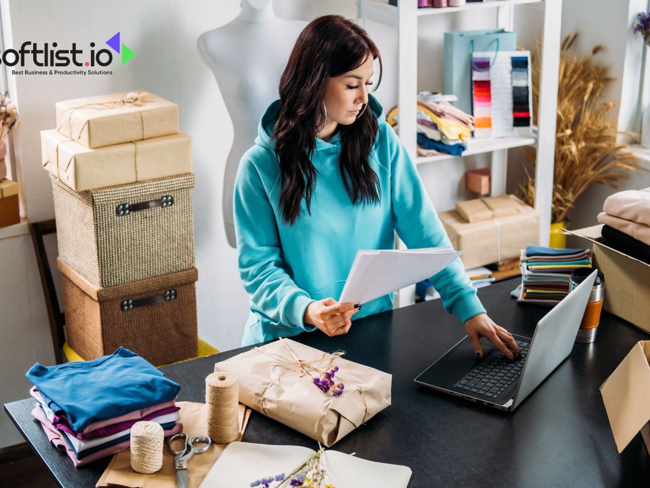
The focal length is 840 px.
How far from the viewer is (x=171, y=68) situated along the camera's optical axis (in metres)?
3.09

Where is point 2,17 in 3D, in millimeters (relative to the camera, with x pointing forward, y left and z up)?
(2850, 1076, 755)

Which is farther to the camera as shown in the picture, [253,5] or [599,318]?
[253,5]

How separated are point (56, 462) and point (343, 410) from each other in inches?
20.9

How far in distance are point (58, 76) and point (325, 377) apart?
1.77m

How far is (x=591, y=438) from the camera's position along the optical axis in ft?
5.19

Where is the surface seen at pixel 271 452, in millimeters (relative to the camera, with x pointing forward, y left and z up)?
(1522, 97, -379)

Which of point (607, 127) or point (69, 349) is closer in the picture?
point (69, 349)

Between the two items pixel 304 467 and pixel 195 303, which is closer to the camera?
pixel 304 467

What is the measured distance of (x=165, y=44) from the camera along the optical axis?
3058 millimetres

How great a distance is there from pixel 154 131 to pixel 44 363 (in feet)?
3.41

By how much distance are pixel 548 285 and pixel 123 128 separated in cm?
137

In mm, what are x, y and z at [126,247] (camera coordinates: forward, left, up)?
(2707, 635, -11)

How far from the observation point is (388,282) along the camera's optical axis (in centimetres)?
179

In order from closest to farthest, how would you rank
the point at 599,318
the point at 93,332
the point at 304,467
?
1. the point at 304,467
2. the point at 599,318
3. the point at 93,332

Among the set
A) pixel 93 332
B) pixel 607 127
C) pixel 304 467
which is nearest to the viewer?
pixel 304 467

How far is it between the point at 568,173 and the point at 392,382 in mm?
2237

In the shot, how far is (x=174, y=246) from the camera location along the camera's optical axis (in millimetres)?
2822

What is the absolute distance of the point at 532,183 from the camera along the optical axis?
3802 mm

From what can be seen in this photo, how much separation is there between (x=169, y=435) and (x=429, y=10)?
2.11m

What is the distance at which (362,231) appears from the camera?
220 centimetres

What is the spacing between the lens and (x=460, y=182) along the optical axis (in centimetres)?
387

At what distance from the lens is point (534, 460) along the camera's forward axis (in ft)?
4.96
